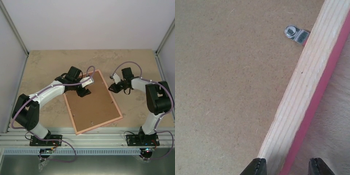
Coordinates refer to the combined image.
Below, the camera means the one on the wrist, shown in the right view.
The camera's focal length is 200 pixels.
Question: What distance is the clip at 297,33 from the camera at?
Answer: approx. 12.2 cm

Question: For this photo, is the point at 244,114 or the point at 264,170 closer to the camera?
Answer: the point at 264,170

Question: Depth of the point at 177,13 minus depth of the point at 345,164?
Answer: approx. 7.7 cm

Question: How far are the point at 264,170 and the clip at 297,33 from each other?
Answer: approx. 8.0 cm

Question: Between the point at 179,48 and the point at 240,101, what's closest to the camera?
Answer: the point at 240,101

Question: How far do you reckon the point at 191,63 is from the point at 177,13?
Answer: approx. 4.9 cm

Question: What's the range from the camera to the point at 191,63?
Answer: approx. 15.6 cm

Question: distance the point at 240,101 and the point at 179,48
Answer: approx. 7.1 cm

